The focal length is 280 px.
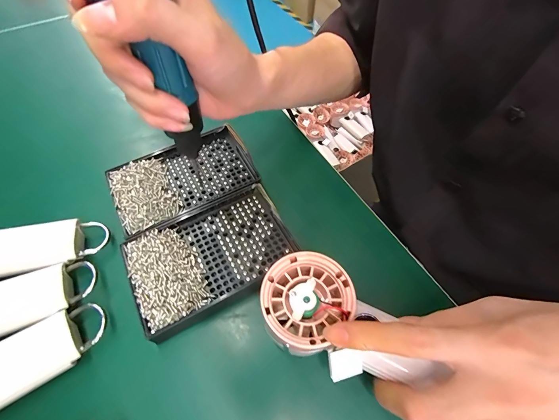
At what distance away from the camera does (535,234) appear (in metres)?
0.24

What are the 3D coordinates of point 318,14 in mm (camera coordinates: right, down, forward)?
(244, -1220, 1763)

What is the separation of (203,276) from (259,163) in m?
0.16

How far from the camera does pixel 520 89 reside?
0.18m

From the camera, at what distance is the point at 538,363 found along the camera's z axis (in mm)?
137

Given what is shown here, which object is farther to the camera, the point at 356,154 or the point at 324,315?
the point at 356,154

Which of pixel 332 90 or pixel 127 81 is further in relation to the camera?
pixel 332 90

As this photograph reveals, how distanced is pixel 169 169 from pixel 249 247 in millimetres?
126

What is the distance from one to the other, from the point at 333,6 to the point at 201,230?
1.96 meters

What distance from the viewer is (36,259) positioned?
239 mm

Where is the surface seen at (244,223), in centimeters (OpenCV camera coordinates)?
(-3.3, 1.2, 26.5)

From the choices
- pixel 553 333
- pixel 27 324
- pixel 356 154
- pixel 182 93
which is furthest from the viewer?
pixel 356 154

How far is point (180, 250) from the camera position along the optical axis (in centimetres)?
24.6

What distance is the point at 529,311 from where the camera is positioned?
16.3 cm

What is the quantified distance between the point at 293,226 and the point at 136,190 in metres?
0.17

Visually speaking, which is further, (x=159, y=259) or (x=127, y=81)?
(x=159, y=259)

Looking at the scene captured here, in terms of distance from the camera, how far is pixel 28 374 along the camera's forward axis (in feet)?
0.65

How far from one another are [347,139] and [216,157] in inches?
30.18

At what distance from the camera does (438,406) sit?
0.15 meters

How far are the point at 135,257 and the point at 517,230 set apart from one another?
327mm

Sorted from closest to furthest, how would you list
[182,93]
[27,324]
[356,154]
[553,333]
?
[553,333] → [182,93] → [27,324] → [356,154]

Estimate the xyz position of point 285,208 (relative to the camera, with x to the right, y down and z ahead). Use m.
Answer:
(0.007, -0.002, 0.333)

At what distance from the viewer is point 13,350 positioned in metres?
0.20
